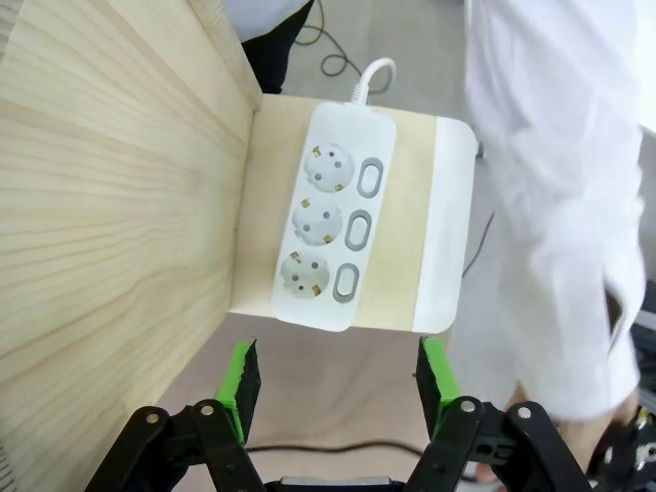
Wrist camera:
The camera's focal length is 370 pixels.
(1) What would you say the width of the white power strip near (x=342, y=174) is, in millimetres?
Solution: 68
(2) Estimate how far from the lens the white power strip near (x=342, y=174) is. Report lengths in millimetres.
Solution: 285
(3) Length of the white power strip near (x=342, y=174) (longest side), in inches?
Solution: 7
